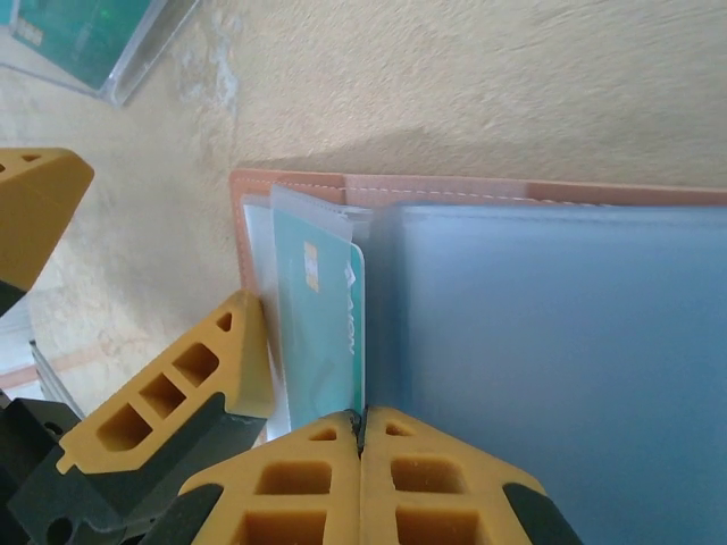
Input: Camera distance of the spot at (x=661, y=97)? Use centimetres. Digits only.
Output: 6.4
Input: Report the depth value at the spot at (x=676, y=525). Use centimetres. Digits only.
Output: 7.3
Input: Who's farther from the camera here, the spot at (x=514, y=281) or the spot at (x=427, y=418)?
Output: spot at (x=427, y=418)
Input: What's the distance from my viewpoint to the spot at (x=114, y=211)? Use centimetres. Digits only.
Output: 24.5
